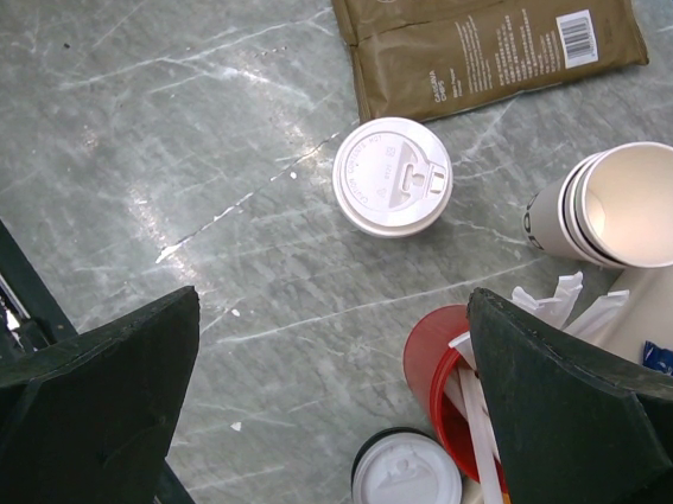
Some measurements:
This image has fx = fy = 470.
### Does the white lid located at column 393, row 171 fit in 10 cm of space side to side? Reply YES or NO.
YES

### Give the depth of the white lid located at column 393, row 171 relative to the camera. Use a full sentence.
Seen from the camera, the white lid located at column 393, row 171 lies at a depth of 33.8 cm.

